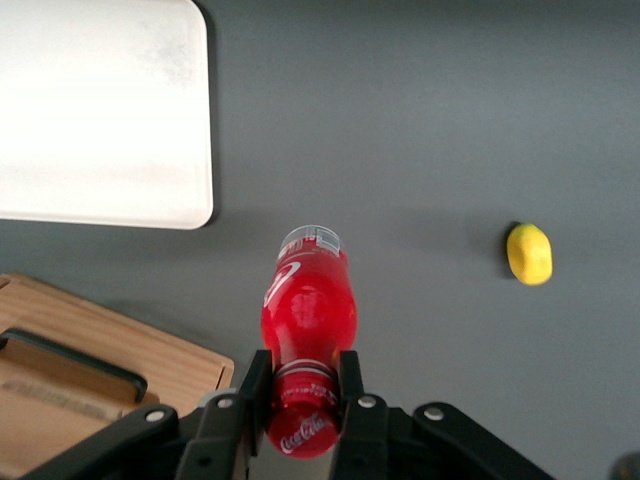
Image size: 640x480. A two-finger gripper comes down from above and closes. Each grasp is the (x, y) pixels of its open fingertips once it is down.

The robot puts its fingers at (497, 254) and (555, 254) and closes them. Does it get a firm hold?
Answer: Yes

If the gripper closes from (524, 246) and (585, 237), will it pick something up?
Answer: No

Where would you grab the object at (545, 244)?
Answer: [[496, 257], [556, 249]]

